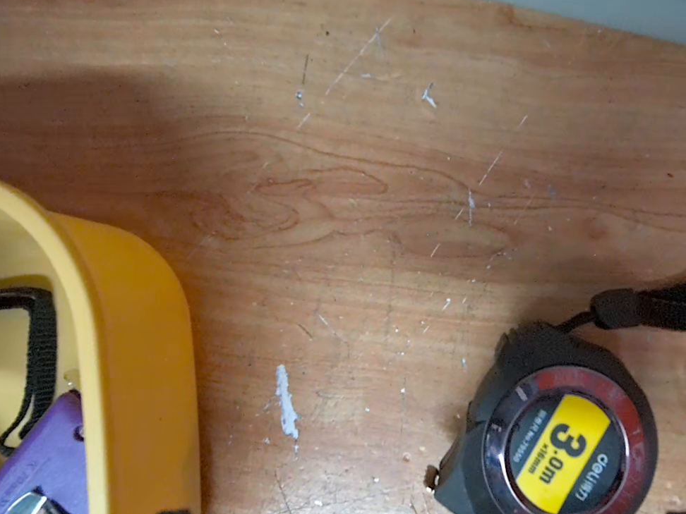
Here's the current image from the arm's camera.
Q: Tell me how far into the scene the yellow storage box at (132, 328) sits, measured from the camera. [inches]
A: 6.5 inches
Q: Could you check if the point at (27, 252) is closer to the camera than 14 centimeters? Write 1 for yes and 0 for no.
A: 0
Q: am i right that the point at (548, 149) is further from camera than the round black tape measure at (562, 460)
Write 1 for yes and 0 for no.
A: 1
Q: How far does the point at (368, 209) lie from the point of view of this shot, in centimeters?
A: 19.0 centimeters
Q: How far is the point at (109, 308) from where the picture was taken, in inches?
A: 6.1 inches
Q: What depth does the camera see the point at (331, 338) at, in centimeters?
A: 19.3 centimeters
